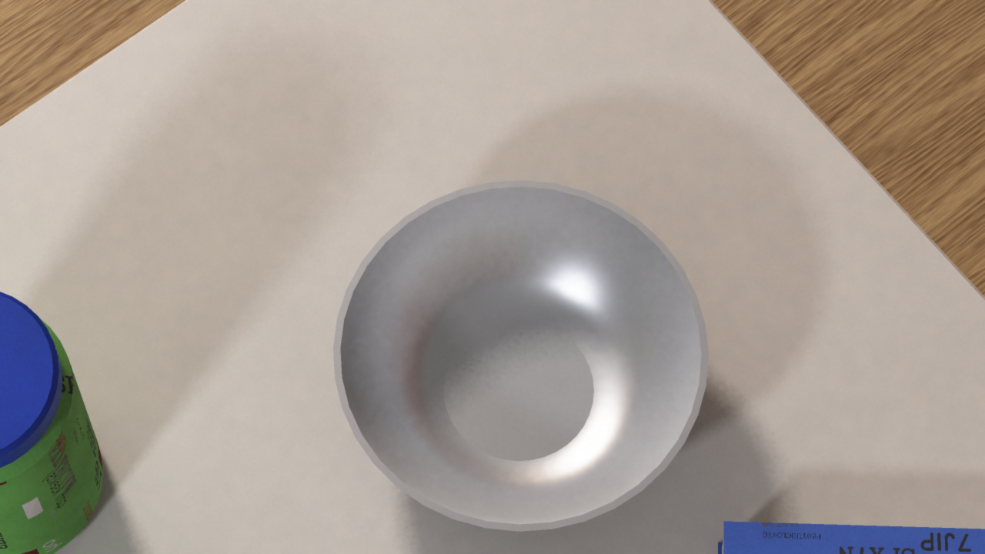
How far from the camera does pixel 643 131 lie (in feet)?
4.290

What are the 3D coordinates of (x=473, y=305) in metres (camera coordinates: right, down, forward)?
(-0.008, 0.012, 1.269)

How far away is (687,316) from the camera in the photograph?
1.227 m

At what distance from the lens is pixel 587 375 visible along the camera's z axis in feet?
4.131

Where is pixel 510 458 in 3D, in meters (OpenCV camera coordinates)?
(0.008, 0.077, 1.245)

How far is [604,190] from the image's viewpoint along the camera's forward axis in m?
1.297

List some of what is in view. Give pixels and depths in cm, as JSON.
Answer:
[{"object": "bowl", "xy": [520, 355], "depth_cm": 126.2}]

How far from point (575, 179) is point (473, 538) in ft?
0.563

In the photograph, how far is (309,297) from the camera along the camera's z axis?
127.6cm

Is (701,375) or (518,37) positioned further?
(518,37)

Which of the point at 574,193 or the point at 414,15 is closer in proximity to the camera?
the point at 574,193

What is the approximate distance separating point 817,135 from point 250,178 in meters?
0.252

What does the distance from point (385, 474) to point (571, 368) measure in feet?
0.362

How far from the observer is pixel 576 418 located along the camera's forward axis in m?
1.252

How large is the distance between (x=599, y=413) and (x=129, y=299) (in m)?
0.210

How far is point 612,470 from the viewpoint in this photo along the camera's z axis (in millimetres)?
1228

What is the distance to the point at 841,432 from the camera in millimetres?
1255
